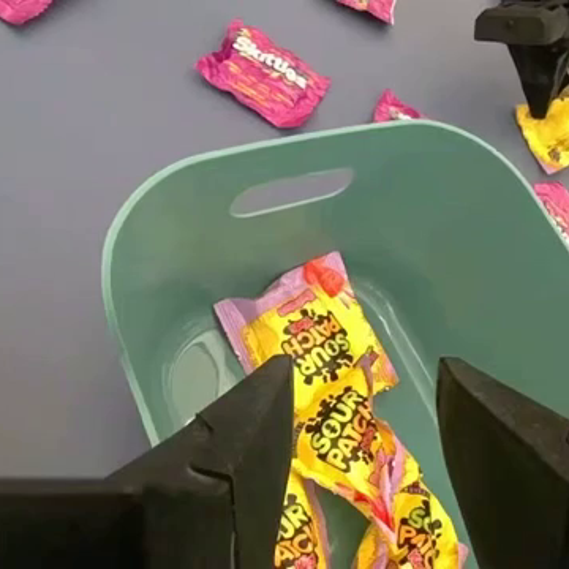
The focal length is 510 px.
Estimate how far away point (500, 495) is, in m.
0.077
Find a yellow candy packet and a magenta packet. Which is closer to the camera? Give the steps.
Yellow candy packet: at (563, 135), depth: about 44.2 cm
Magenta packet: at (253, 70), depth: about 35.8 cm
Comparison: 35.8 < 44.2
Closer: magenta packet
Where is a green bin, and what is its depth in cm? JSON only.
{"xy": [474, 290], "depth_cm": 26.9}
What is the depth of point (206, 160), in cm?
17.5
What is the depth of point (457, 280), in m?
0.276
